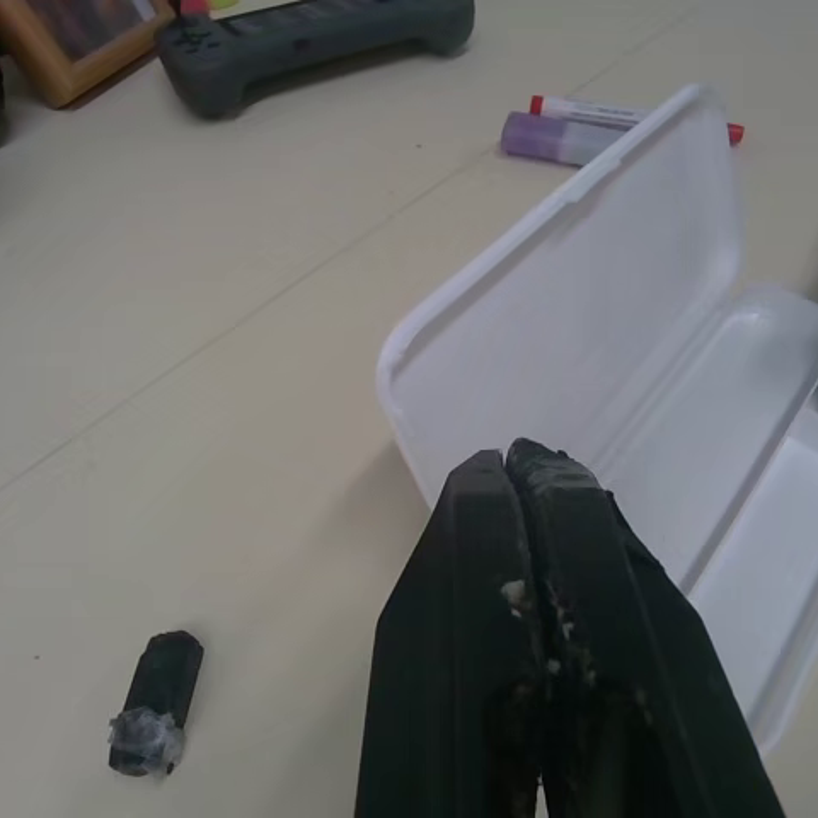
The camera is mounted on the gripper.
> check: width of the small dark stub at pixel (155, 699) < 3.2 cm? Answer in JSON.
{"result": true}
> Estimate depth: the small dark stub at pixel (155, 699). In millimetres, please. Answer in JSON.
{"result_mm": 192}
